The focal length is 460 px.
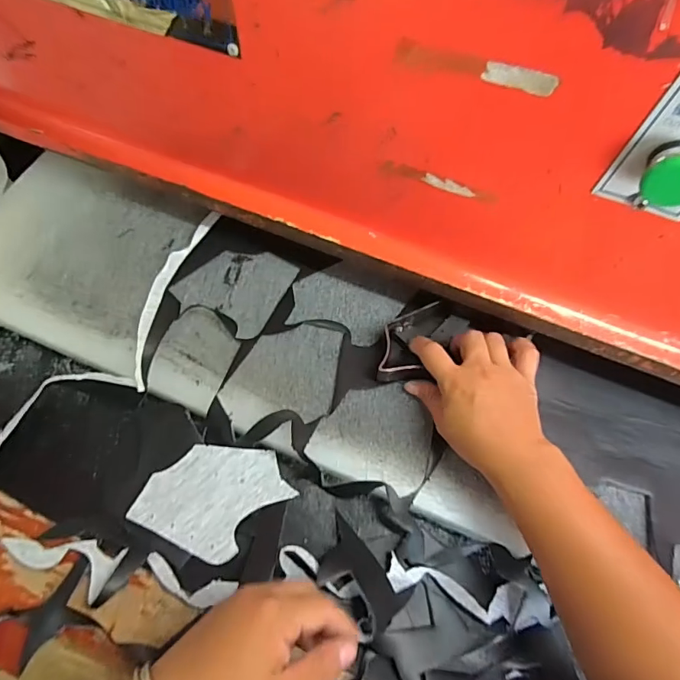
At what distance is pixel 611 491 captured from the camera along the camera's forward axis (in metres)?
0.427

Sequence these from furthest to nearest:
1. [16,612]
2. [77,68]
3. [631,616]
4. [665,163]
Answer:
1. [77,68]
2. [16,612]
3. [631,616]
4. [665,163]

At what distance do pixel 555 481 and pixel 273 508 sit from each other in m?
0.245

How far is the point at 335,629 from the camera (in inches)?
12.13

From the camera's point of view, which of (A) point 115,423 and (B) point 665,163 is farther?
(A) point 115,423

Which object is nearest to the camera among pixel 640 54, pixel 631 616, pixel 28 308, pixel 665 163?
pixel 640 54

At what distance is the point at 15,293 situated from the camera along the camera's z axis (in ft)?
1.586

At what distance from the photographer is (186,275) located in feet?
1.633

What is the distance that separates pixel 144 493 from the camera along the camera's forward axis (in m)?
0.424

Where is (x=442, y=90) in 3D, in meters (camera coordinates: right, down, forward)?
(0.068, -0.164, 0.305)

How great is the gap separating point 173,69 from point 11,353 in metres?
0.335

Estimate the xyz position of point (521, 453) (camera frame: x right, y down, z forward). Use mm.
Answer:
(145, 91, 372)

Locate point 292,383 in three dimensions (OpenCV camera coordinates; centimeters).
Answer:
(-4.7, 4.2, 45.5)

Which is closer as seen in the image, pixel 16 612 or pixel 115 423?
pixel 16 612

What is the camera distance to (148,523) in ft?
1.348

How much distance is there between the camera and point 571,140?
0.298m

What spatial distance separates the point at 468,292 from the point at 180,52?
30.8cm

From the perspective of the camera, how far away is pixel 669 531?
411mm

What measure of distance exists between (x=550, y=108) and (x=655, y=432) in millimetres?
333

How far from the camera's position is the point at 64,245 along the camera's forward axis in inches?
20.01

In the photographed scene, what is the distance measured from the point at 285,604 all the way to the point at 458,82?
1.140 ft

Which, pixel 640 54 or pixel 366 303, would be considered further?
pixel 366 303

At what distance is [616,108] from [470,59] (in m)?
0.089
